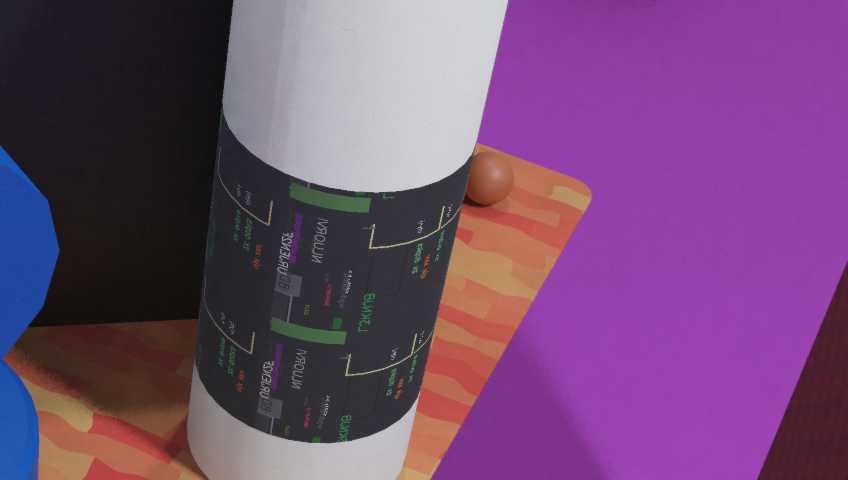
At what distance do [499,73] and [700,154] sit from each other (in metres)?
0.311

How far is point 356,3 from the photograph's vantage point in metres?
0.491

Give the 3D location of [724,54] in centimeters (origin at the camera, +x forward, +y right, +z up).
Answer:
(252.4, 45.9, 28.3)

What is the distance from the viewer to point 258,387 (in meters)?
0.591

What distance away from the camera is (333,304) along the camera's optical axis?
0.562 metres

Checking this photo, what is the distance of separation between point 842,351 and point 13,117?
0.808m

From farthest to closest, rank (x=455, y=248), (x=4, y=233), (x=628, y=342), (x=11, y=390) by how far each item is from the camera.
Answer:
(x=628, y=342) → (x=455, y=248) → (x=11, y=390) → (x=4, y=233)

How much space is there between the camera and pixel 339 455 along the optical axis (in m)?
0.610

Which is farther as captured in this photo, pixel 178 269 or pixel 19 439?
pixel 178 269

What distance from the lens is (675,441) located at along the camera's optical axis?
1823mm

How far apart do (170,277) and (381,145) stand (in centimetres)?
19.3

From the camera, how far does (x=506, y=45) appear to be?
243.7 cm

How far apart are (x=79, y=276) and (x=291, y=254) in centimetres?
15.6

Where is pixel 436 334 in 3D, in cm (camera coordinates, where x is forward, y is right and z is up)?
(72.3, 0.5, -4.1)

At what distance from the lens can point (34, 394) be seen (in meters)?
0.654

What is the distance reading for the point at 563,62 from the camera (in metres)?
2.426

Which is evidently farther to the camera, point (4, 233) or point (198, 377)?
point (198, 377)

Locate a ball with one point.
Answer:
(489, 178)
